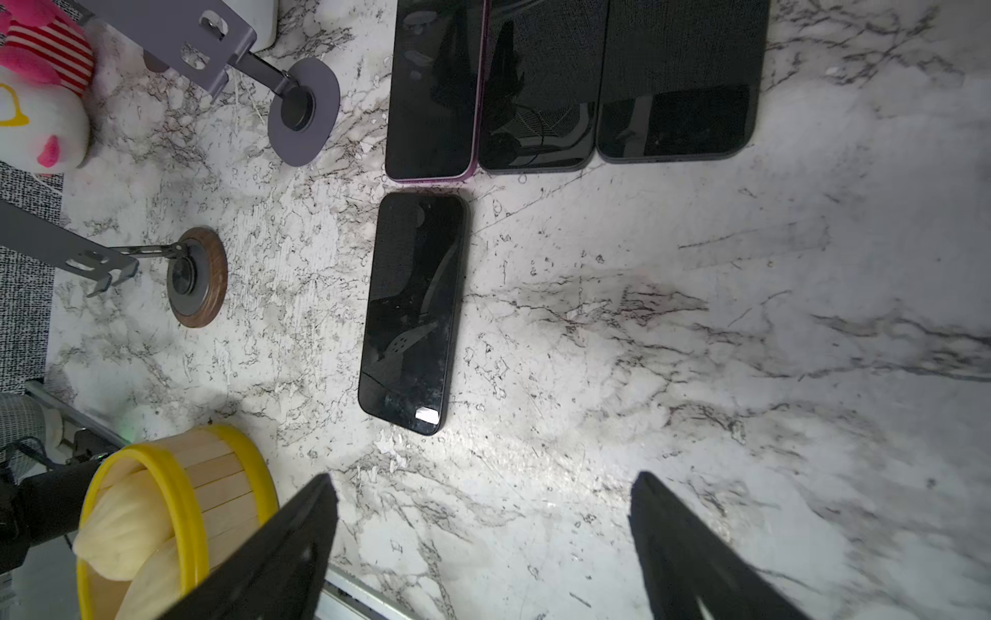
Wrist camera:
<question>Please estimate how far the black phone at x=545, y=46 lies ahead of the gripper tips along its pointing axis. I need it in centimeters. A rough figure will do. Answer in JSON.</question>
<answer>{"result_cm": 18}</answer>
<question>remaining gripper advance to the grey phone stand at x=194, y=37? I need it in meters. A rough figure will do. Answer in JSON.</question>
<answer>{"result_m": 0.22}</answer>
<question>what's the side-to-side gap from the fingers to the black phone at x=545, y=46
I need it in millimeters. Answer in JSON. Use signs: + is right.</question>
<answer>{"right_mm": 40}</answer>
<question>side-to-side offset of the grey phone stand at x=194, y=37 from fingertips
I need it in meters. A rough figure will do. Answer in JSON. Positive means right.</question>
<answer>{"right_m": -0.19}</answer>
